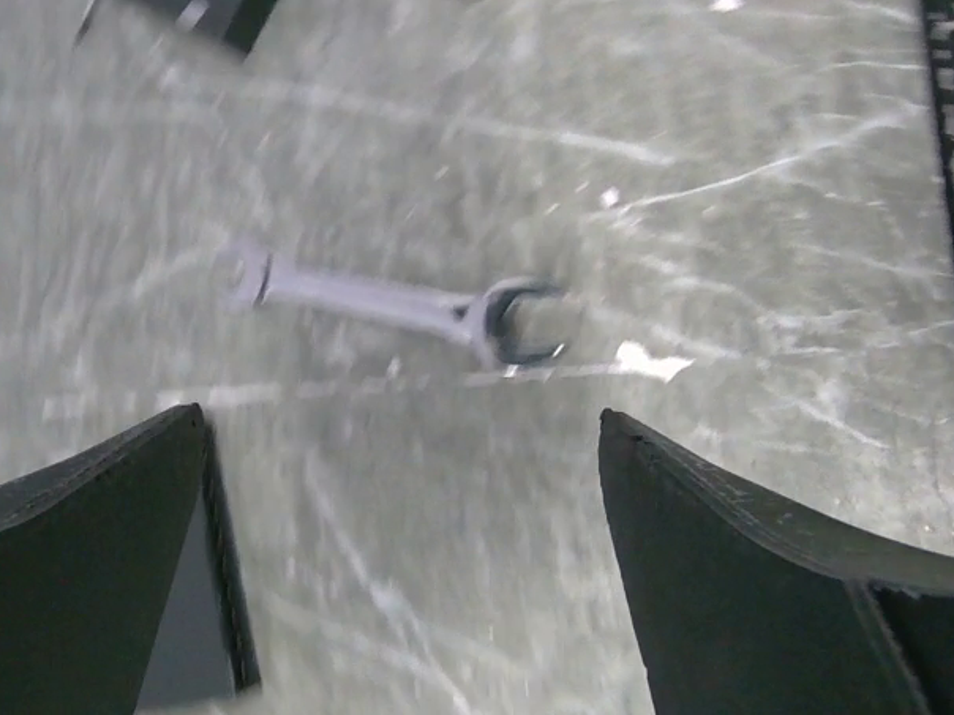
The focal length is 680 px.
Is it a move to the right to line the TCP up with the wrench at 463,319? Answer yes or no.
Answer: Yes
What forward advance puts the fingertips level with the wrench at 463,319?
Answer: 0.152 metres
